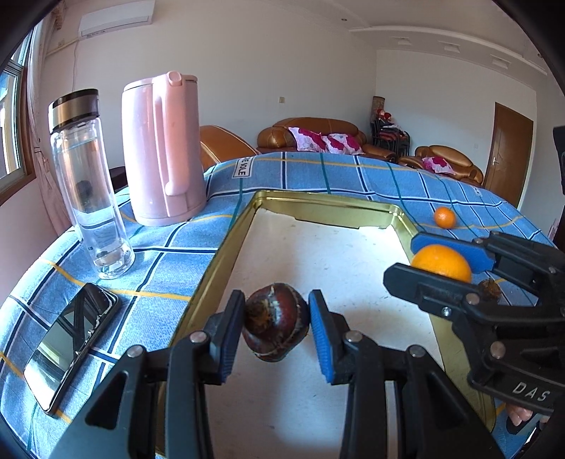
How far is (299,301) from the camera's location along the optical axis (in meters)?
0.11

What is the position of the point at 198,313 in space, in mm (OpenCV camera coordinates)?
(-51, 47, 131)

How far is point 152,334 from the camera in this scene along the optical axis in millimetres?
150

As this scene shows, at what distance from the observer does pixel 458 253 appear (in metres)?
0.09

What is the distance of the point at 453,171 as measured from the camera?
2.41m

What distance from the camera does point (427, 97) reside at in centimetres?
263.3

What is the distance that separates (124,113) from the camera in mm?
211

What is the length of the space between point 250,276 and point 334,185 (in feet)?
0.84

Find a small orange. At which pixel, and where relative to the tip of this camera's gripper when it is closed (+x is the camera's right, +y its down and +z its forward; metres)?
[444,216], offset (0.309, -0.080, 0.177)

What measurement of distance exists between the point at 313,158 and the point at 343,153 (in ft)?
7.82

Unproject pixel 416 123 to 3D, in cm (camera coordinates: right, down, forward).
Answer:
(272.0, -230.1, 306.9)

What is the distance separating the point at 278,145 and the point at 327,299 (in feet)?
8.09

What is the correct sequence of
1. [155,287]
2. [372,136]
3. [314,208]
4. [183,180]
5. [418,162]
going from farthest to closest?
[372,136], [418,162], [314,208], [183,180], [155,287]

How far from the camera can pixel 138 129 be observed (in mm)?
223

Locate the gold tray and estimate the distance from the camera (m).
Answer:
(328, 208), 0.282 m

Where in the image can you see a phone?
(69, 344)

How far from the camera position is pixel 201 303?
0.14 m

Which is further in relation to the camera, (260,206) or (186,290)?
(260,206)

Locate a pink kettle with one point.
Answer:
(161, 150)

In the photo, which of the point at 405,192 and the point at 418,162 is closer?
the point at 405,192

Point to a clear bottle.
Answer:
(87, 184)

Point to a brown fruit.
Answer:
(490, 288)

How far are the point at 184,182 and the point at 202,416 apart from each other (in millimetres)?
251
